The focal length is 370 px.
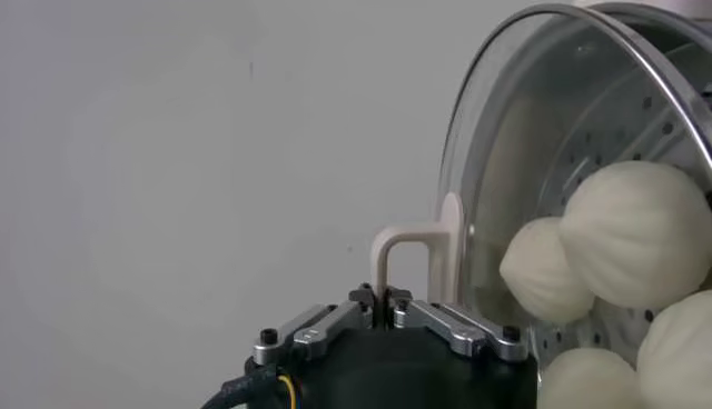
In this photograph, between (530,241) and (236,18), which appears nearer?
(530,241)

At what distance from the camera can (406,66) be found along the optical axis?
0.46 meters

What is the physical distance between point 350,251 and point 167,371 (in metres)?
0.32

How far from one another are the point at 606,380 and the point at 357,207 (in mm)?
323

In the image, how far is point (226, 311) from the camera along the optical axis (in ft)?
1.64

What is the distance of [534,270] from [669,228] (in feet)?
0.31

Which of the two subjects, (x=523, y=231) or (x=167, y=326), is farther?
(x=167, y=326)

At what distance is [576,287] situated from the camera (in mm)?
236

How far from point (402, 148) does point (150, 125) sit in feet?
1.08

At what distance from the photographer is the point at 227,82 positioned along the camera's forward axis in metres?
0.46

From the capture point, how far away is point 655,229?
0.559 feet

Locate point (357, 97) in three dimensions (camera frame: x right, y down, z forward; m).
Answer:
(-0.002, -0.139, 0.461)

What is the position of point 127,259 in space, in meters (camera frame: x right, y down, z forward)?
(-0.318, 0.070, 0.496)

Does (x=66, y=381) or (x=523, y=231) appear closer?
(x=523, y=231)

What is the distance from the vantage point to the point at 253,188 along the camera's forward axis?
1.562ft

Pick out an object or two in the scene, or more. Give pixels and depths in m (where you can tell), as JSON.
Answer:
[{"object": "round glass lid", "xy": [556, 122]}, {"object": "baozi", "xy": [639, 235], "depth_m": 0.174}]

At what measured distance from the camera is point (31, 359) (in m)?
0.52

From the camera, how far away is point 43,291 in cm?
50.4
